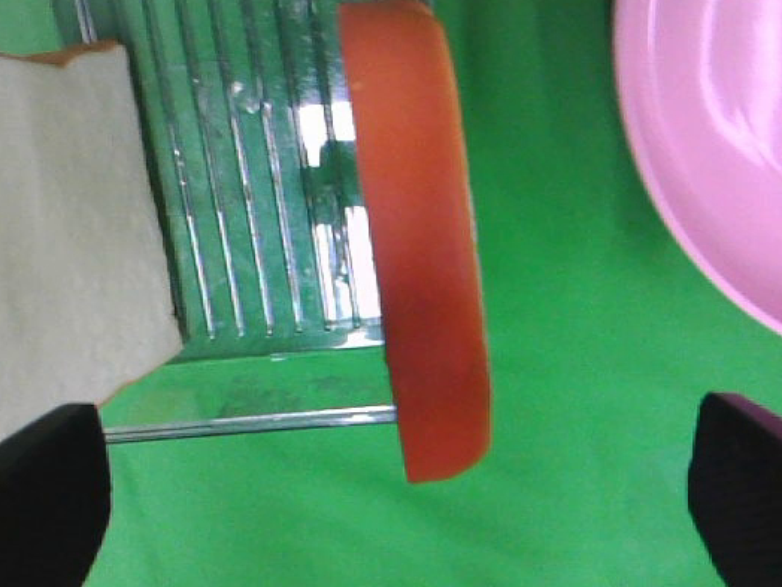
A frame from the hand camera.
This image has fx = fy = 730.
Please state the horizontal and vertical adjustment that aligns the gripper's axis with the pink plate seen at (748,42).
Right by 4.4 in, up by 2.1 in.
gripper to the bread slice seen at (48,297): go left or go right?
Left.
For this image, determine the depth of the pink plate seen at (748,42).
9.2 in.
